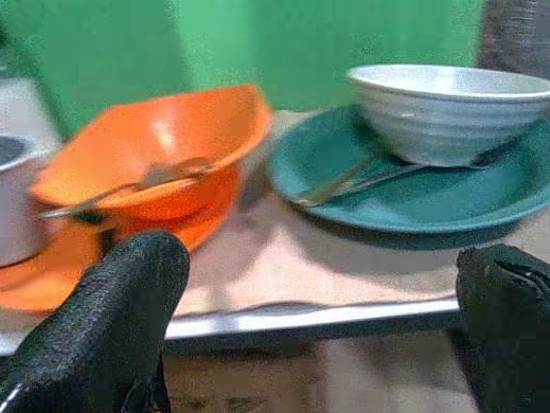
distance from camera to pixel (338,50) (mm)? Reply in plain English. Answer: That's 486mm.
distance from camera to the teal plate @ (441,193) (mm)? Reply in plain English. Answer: That's 318mm.
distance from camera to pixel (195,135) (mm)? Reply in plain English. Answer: That's 403mm.
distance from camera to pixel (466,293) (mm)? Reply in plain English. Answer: That's 93mm.
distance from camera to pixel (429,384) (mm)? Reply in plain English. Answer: That's 877mm.
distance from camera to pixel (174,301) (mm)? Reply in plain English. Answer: That's 94mm.
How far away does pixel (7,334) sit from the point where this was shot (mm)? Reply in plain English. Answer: It's roughly 258mm from the lens.
